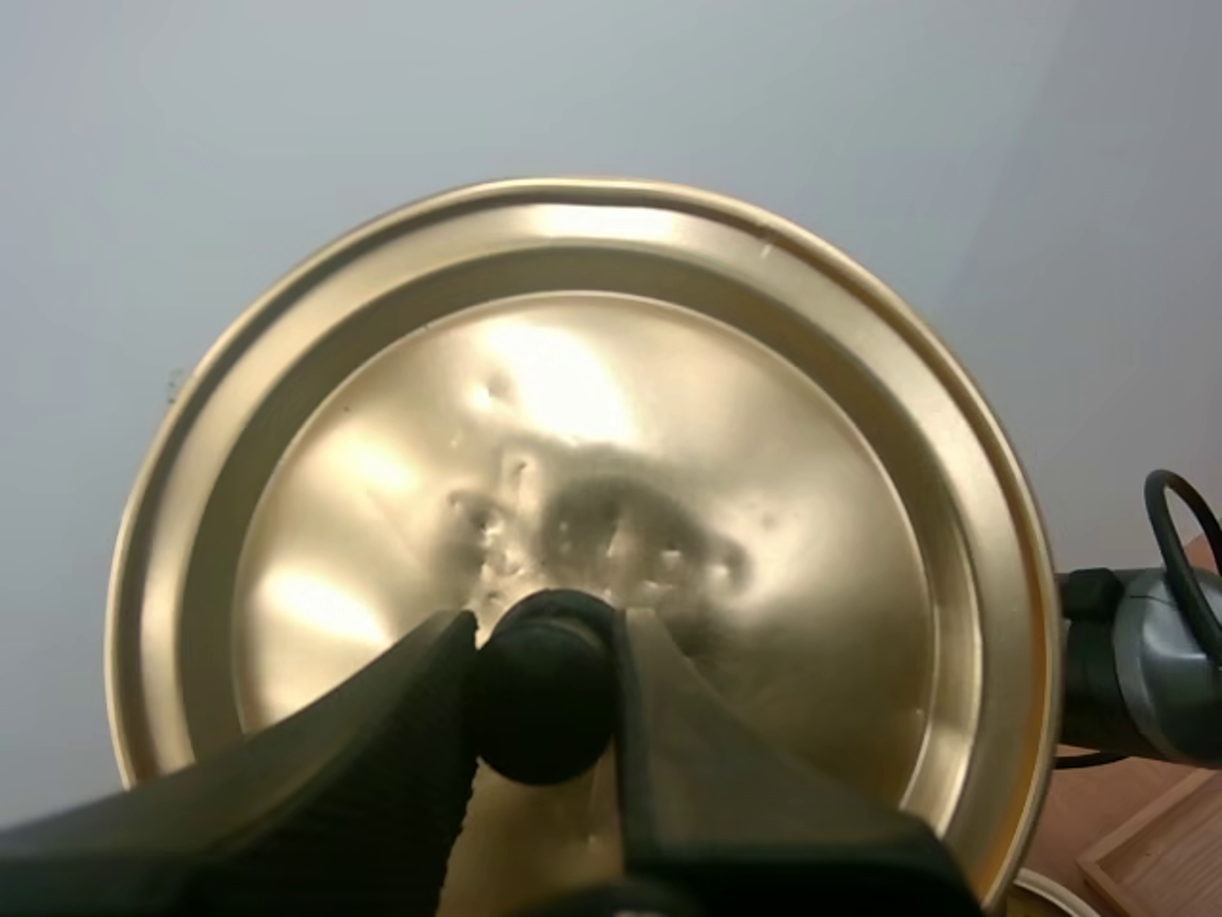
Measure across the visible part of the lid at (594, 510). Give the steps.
Real span ≈ 16.5 cm
Edges: (154, 448), (1050, 575)
Span in pixels = √((1050 − 154)² + (575 − 448)²) = 905 px
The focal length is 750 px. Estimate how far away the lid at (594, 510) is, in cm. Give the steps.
Depth = focal length × real span ÷ span in pixels = 750 × 16.5 ÷ 905 = 13.7 cm
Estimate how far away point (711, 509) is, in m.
0.142
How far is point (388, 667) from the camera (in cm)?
9.7
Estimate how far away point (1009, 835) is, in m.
0.127
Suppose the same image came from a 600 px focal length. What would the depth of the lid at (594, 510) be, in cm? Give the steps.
Depth = focal length × real span ÷ span in pixels = 600 × 16.5 ÷ 905 = 10.9 cm
